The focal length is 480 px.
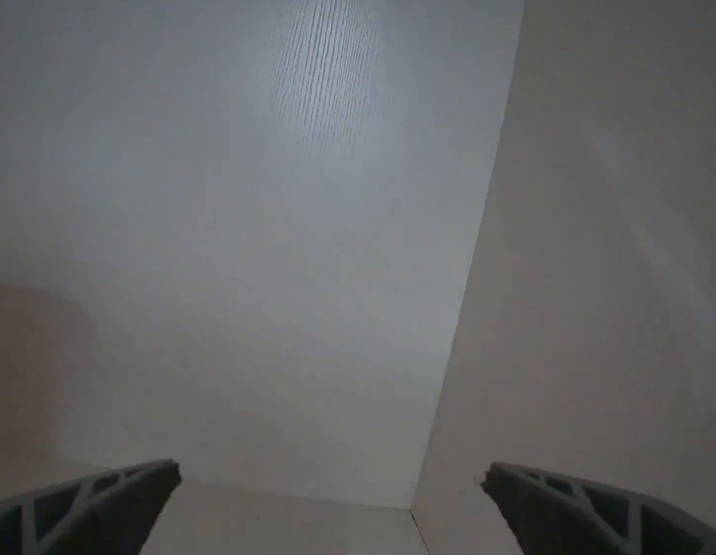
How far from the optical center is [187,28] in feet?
1.39

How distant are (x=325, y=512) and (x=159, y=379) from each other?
21.4 cm

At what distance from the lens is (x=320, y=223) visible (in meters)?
0.46

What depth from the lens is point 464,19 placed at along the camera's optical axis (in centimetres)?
45.3

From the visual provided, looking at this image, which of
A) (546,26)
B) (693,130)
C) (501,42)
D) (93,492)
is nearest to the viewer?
(93,492)

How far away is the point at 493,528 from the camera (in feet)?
1.06

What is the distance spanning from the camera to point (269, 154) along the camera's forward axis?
17.46 inches

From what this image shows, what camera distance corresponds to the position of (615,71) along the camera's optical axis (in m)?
0.29

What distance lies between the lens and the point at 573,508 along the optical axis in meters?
0.08

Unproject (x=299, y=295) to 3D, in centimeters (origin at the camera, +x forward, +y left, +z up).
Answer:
(45.8, 5.6, -1.6)

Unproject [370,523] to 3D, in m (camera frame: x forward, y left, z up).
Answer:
(0.452, -0.014, -0.246)

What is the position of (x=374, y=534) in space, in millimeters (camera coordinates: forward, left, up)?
(436, -17, -249)

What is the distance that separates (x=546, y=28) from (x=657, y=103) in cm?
19.4

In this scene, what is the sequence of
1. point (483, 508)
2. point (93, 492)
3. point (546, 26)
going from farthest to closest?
point (546, 26), point (483, 508), point (93, 492)

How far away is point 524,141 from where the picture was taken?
1.353ft

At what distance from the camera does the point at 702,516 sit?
165 millimetres

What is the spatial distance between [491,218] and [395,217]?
8.9 cm

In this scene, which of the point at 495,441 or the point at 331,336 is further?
the point at 331,336

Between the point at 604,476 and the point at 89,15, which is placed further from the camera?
the point at 89,15

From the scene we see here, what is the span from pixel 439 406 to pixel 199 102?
37.2 centimetres

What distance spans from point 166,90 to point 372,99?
0.19 meters

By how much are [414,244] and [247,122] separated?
19.1 cm

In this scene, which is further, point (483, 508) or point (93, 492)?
point (483, 508)
